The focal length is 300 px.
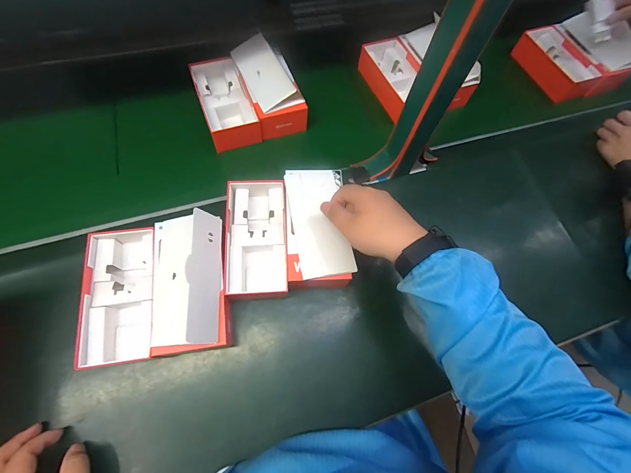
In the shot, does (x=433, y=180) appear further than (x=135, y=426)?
Yes

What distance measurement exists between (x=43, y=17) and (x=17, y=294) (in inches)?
34.03

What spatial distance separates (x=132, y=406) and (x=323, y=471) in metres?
0.270

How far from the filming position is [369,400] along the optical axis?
413 mm

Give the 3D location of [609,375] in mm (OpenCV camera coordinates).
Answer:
(856, 405, 878)

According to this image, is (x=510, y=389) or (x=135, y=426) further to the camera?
(x=135, y=426)

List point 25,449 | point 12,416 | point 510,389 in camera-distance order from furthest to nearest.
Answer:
1. point 12,416
2. point 25,449
3. point 510,389

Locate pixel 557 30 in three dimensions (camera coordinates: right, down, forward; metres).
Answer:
(0.578, -0.492, 0.719)

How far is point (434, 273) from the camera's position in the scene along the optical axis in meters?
0.313

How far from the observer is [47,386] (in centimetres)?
40.8

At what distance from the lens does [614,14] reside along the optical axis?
1.944 ft

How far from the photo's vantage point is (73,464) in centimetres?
34.7

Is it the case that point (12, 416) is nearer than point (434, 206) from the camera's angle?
Yes

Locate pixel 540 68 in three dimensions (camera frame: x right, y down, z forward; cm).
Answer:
(52.6, -39.2, 70.4)

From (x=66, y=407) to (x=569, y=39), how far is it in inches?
46.84

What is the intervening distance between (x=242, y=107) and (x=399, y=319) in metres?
0.480

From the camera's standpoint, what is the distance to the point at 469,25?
1.019 ft

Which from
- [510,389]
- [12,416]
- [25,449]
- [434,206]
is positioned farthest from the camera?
[434,206]

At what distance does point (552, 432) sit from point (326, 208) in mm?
311

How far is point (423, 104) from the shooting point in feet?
1.341

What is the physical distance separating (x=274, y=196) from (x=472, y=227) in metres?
0.370

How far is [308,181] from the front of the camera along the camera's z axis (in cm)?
46.8

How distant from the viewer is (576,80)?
0.677 meters
